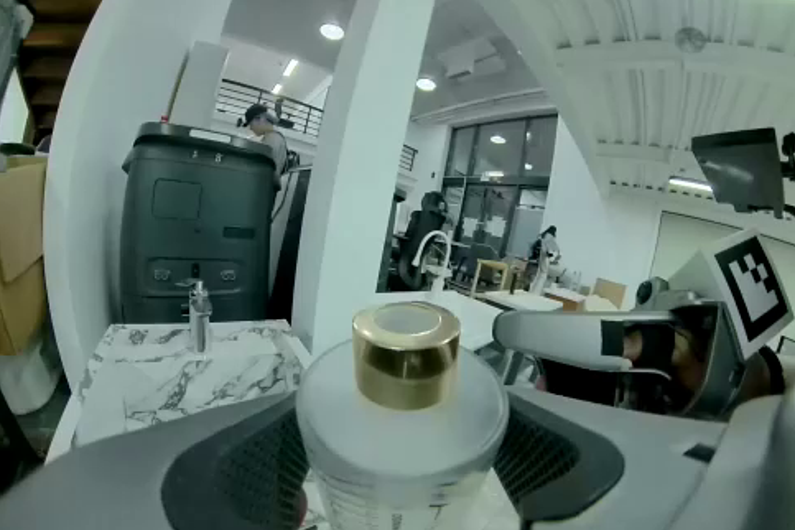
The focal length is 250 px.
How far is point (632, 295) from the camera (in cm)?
372.5
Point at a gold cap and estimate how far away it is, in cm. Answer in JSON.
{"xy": [407, 354], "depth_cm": 5.6}
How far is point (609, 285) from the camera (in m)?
4.04
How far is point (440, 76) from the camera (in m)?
4.94
